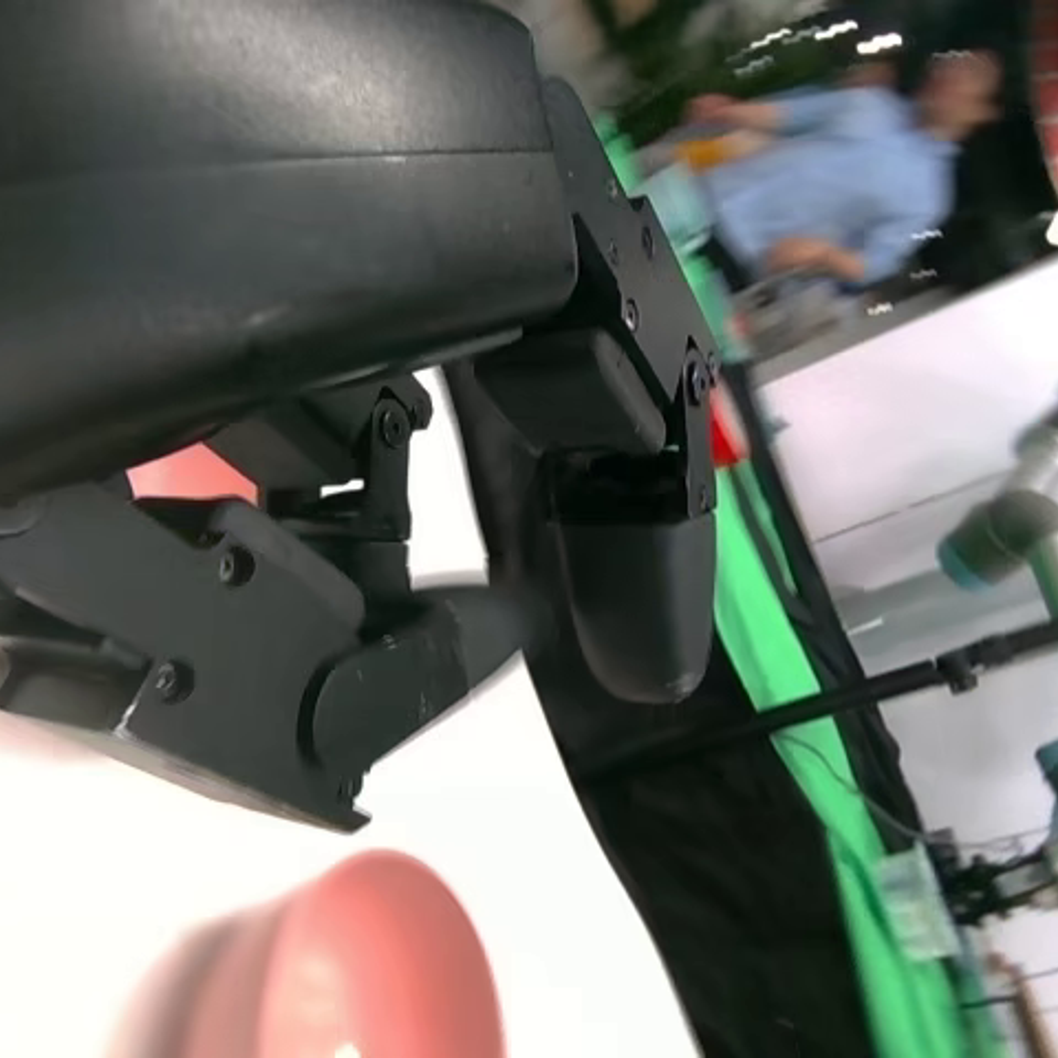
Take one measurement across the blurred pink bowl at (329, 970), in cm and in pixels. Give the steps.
Actual span: about 10.2 cm
Edge pixels: (168, 953), (486, 953)
Span in the image = 486 - 168 = 318 px
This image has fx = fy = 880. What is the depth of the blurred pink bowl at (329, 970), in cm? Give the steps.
Distance from the camera = focal length * actual span / span in the image = 880 * 10.2 / 318 = 28.2 cm
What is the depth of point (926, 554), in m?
2.190
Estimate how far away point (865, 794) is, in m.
1.072
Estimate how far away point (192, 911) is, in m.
0.279
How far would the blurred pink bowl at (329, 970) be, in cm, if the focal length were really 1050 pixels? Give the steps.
Distance from the camera = focal length * actual span / span in the image = 1050 * 10.2 / 318 = 33.7 cm
